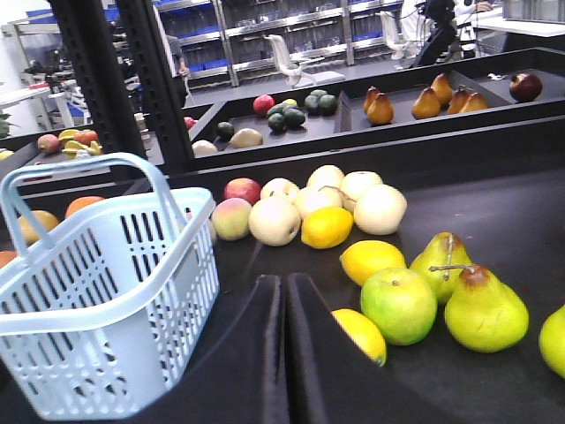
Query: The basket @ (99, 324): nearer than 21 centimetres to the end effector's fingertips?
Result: no
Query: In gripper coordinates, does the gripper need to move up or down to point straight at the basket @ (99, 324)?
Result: down
